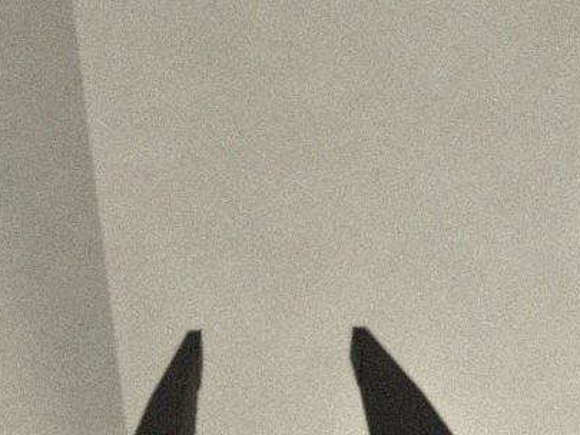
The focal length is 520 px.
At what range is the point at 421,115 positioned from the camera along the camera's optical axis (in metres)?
0.250

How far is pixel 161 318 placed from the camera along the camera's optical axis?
282mm

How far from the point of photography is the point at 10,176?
3.279 ft

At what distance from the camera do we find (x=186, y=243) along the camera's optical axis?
0.264 metres

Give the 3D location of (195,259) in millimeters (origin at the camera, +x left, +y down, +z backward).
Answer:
(49, 22, -269)

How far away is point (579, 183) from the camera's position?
274 mm

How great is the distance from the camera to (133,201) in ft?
0.823

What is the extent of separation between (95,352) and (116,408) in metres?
0.187

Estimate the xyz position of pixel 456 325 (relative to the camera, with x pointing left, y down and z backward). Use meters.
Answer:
(-0.094, 0.062, -0.305)

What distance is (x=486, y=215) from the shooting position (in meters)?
0.276

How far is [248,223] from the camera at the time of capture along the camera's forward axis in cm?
26.3

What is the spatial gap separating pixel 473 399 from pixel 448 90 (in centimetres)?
19.6

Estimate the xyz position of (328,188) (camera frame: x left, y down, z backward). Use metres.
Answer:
(-0.018, -0.014, -0.260)

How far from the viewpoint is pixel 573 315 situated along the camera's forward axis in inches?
12.24
